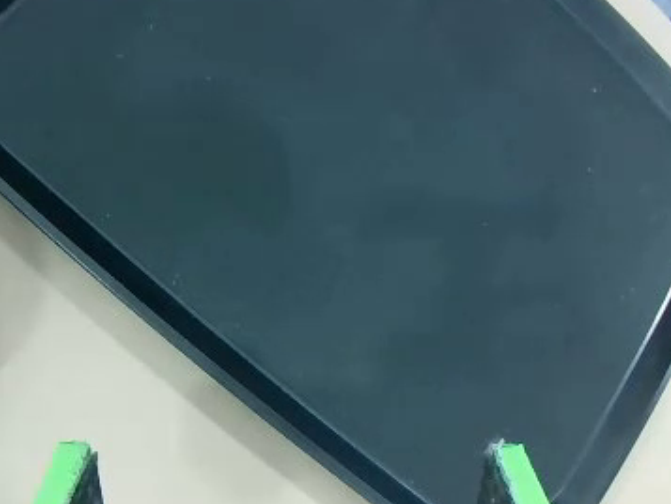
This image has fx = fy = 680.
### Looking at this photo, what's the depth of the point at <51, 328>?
242 millimetres

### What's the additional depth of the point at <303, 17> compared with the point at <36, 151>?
40 millimetres

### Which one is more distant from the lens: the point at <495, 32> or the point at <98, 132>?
The point at <495, 32>

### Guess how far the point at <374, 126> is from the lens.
286 millimetres

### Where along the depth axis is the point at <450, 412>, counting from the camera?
275 millimetres

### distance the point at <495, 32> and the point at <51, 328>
240 millimetres

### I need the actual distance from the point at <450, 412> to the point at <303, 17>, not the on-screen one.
180 millimetres

